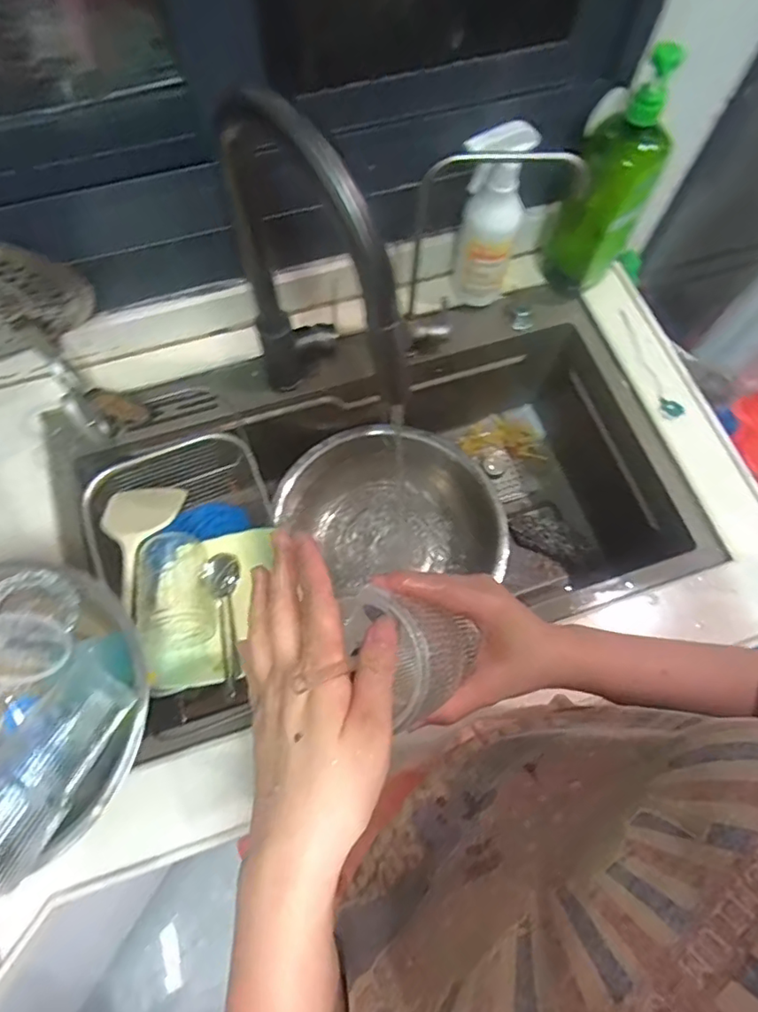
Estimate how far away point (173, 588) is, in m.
0.631
